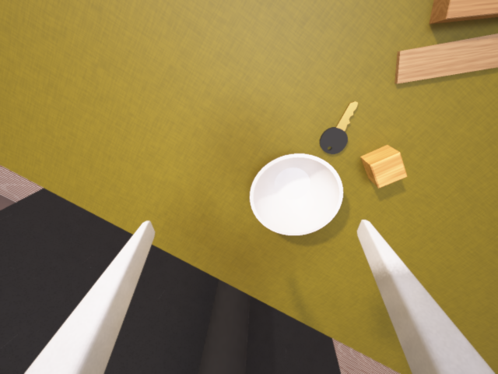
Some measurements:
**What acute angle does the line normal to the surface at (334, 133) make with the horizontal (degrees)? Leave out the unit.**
90

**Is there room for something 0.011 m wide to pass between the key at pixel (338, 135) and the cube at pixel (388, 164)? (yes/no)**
Yes

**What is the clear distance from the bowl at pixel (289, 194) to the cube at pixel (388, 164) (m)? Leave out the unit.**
0.030

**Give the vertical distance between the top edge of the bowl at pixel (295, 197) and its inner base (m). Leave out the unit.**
0.029

